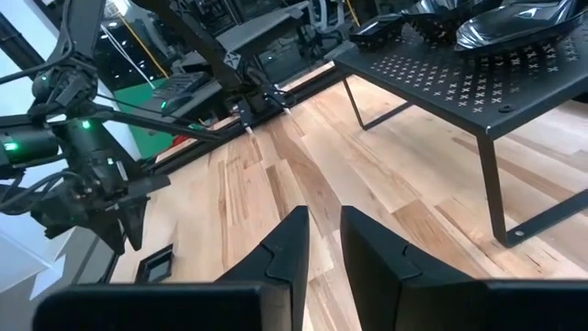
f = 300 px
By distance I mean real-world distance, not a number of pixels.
Q: How far is pixel (166, 272) to pixel (277, 199)?
A: ~198 mm
Q: I'd like to know which is nearer the camera: pixel (140, 41) or pixel (65, 192).
A: pixel (65, 192)
Q: Camera distance of pixel (166, 272)?
A: ~444 mm
